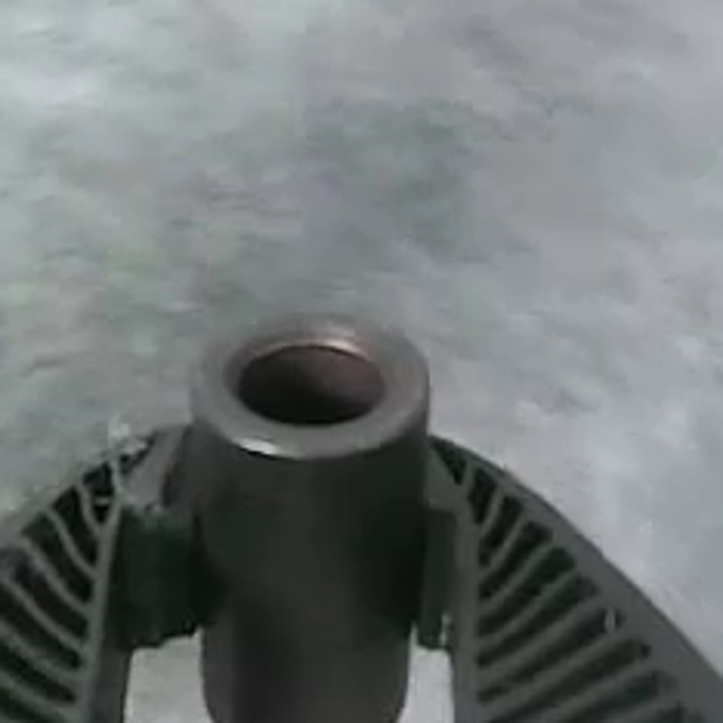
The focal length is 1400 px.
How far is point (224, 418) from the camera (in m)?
0.112
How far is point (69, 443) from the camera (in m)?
0.247
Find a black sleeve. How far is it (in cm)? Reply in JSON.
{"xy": [310, 563], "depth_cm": 11.4}
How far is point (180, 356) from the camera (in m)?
0.251
